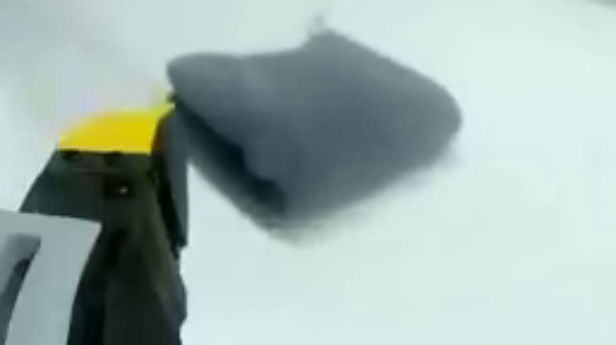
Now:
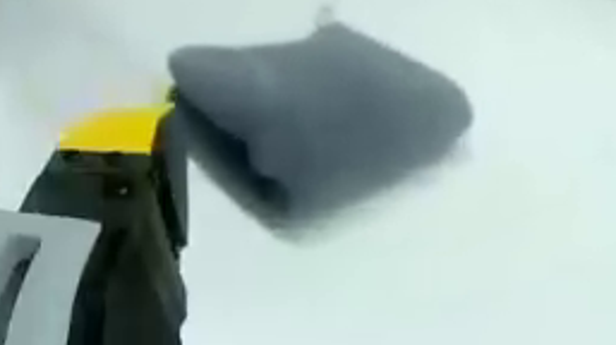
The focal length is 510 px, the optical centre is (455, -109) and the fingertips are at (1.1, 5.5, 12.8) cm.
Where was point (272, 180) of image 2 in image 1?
[268, 183]
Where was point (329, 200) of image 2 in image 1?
[325, 201]
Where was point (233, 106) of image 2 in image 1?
[230, 112]
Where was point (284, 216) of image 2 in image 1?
[281, 217]
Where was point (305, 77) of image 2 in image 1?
[299, 84]
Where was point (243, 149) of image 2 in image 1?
[239, 154]
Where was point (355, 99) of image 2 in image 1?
[348, 104]
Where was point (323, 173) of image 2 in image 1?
[319, 176]
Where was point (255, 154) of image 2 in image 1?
[251, 158]
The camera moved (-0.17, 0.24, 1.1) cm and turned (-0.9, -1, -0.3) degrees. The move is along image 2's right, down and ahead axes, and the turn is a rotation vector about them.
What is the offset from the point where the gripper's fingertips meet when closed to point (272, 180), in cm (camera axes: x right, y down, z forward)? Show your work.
Same point in image 1: (268, 183)
Lens distortion: too large to triangulate
Depth ≈ 25.0 cm
Right of the camera ≈ -10.8 cm
Down from the camera ≈ 17.0 cm
Offset = (right, down, depth) − fingertips = (-10.8, 17.0, 25.0) − (1.1, 5.5, 12.8) = (-11.9, 11.5, 12.2) cm
Is that point where the fingertips would close? no
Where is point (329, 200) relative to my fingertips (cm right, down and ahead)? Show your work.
Same point in image 1: (325, 201)
Lens distortion: too large to triangulate
Depth ≈ 27.7 cm
Right of the camera ≈ -8.1 cm
Down from the camera ≈ 19.9 cm
Offset = (right, down, depth) − fingertips = (-8.1, 19.9, 27.7) − (1.1, 5.5, 12.8) = (-9.2, 14.4, 14.9) cm
Is that point where the fingertips would close? no
